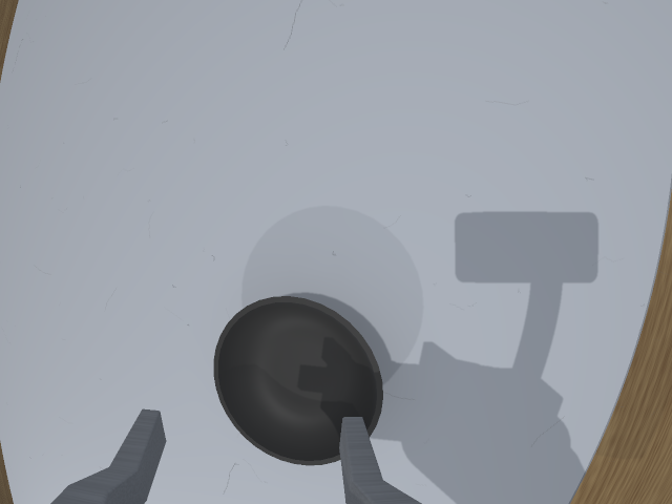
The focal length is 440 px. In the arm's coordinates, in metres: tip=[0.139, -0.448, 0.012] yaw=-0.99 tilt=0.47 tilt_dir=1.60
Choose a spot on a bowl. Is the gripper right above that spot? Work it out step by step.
Bowl: at (295, 378)
Where the gripper would land: (353, 334)
Gap right in the image ≈ -0.036 m
Gap up in the image ≈ -0.034 m
Image right, in the arm's axes = (cos(yaw), sin(yaw)) = (cos(-0.99), sin(-0.99)) = (0.549, -0.836)
Image up, in the arm's axes = (-sin(yaw), cos(yaw)) = (0.836, 0.549)
Move = gap right × image right + gap up × image up = -0.036 × (0.549, -0.836) + (-0.034) × (0.836, 0.549) = (-0.048, 0.011) m
Goal = tip + move = (0.139, -0.448) + (-0.048, 0.011) = (0.091, -0.437) m
Length of the move = √((-0.048)² + 0.011²) = 0.049 m
Lined up (within 0.02 m)? 0.049 ≥ 0.02, so no
